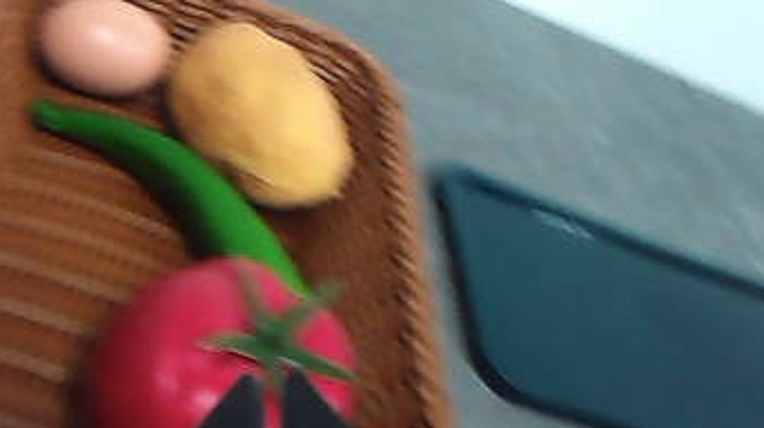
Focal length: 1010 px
Question: The green pepper on the left side of the tool? True or false?
Answer: True.

Question: Estimate how far from the lens the green pepper is. (in inches) Tell me briefly.
Answer: Looking through the camera, the green pepper is about 16.0 inches away.

